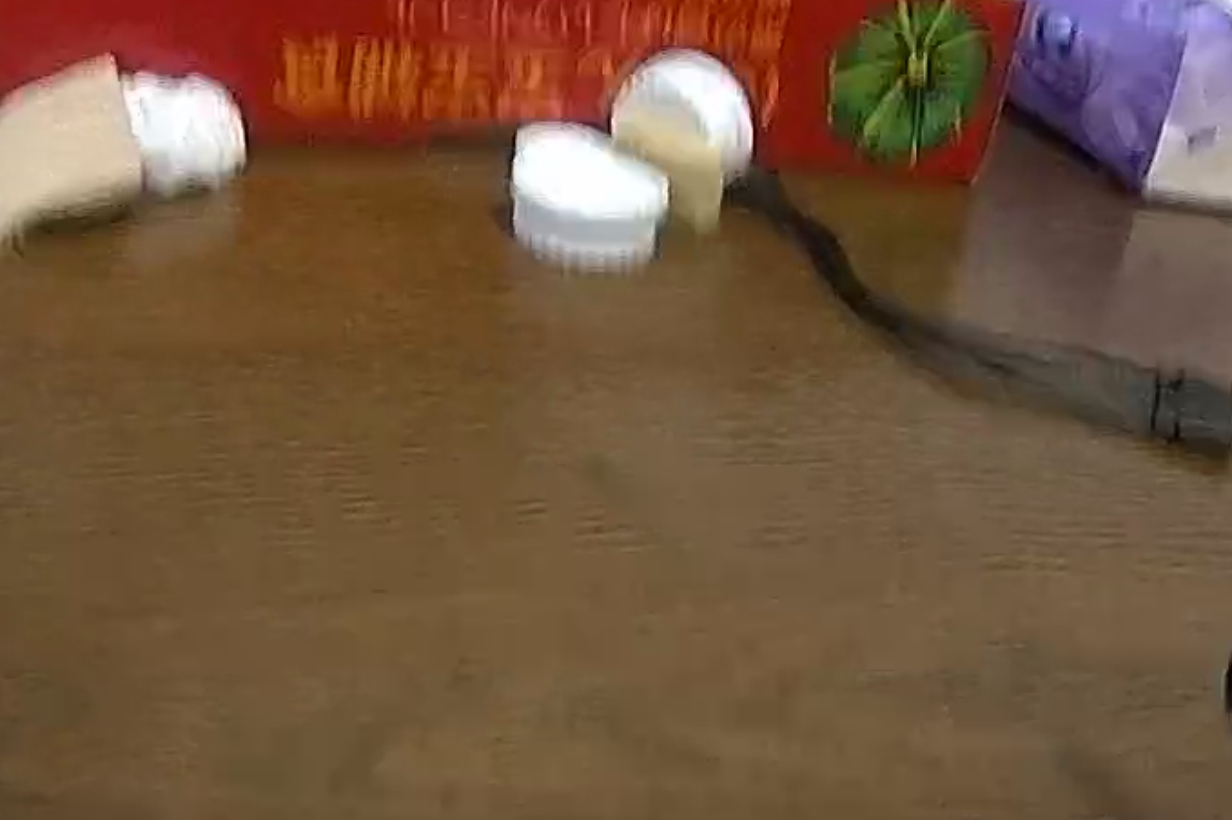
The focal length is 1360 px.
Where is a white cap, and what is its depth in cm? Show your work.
Position in the image: (583, 202)
Edges: (510, 190), (666, 205)
Apparent size = sqrt((666 - 510)**2 + (205 - 190)**2) = 157 px
True size ~ 4.0 cm
Distance = focal length * true size / apparent size = 1360 * 4.0 / 157 = 34.6 cm
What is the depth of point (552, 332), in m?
0.306
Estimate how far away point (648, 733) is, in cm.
20.2
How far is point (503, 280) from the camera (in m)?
0.325
